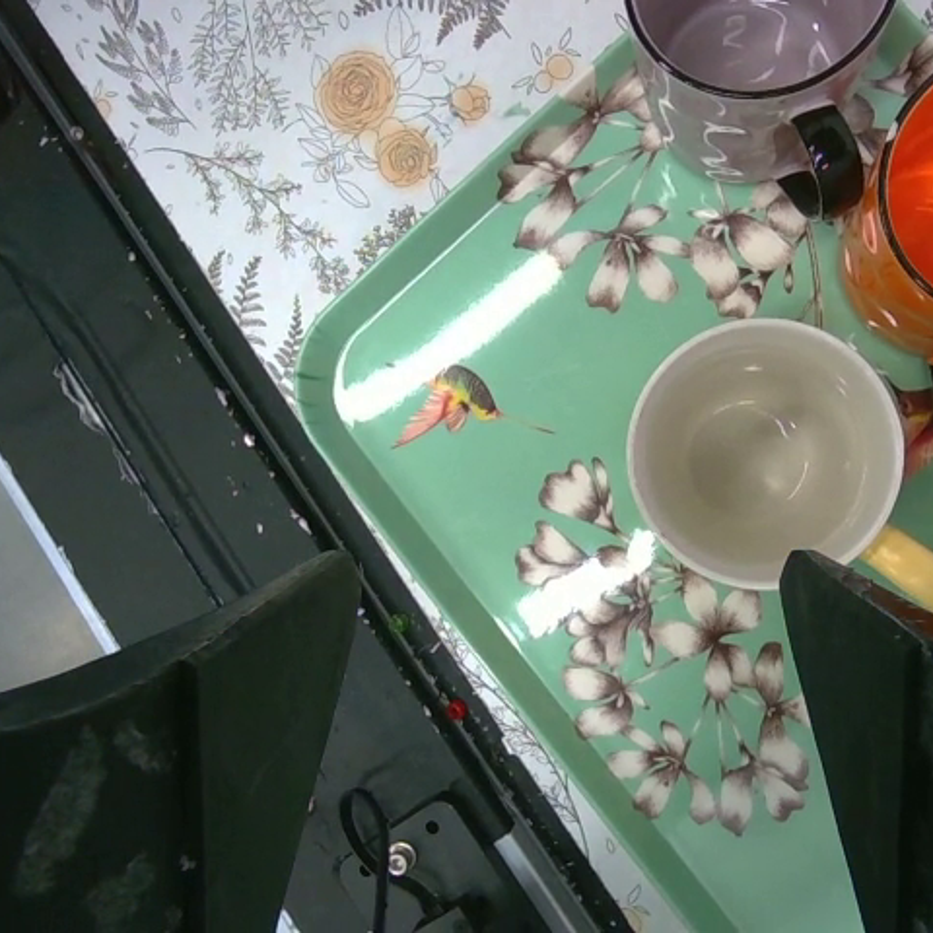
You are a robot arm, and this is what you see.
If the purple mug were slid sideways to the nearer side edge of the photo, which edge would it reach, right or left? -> right
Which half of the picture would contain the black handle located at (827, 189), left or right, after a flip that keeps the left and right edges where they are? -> right
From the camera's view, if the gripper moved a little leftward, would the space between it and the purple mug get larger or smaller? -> larger
